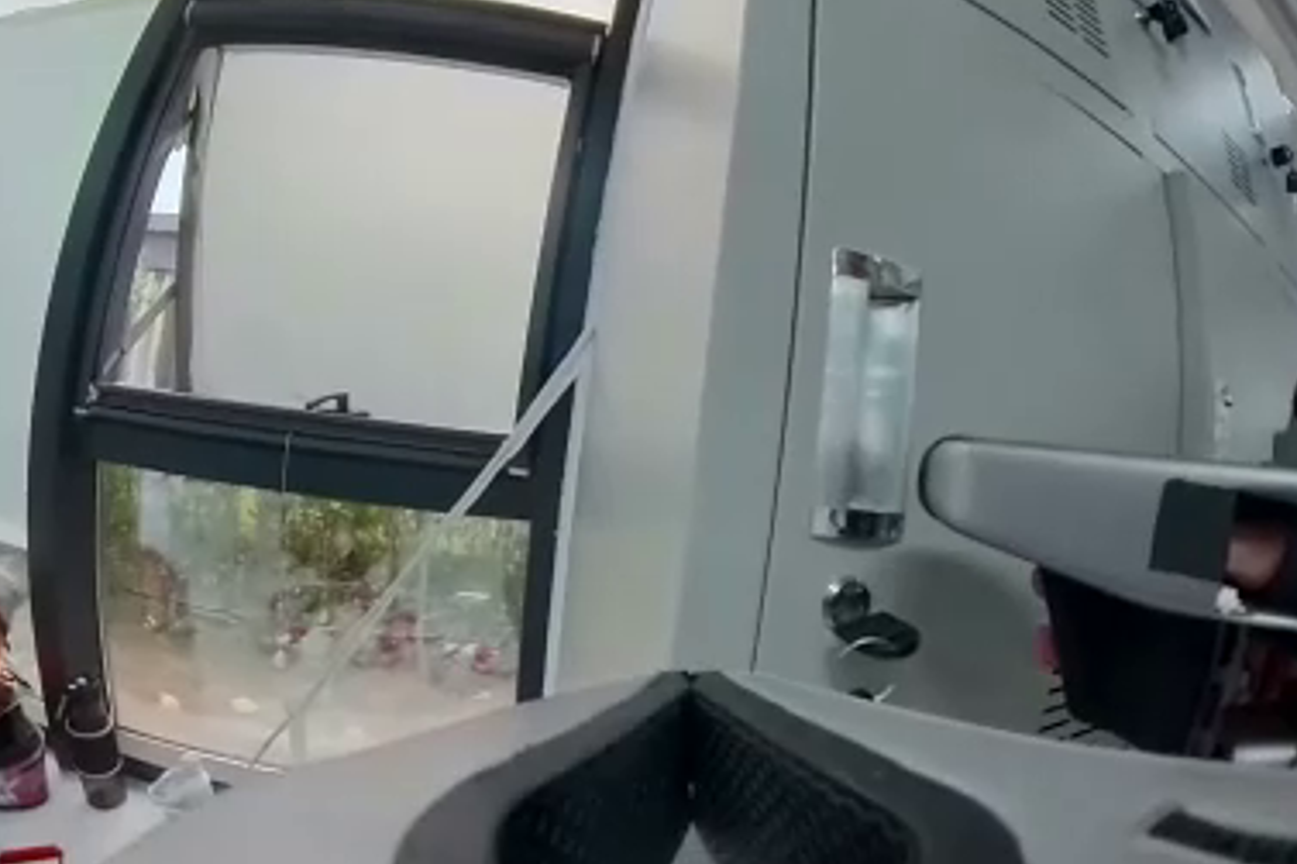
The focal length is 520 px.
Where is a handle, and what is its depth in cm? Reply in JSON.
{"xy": [868, 394], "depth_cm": 18.3}
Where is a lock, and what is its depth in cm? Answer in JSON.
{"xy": [868, 635], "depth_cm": 16.4}
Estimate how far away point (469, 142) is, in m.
0.911
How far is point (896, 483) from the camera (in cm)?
18.5
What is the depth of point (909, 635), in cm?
15.7
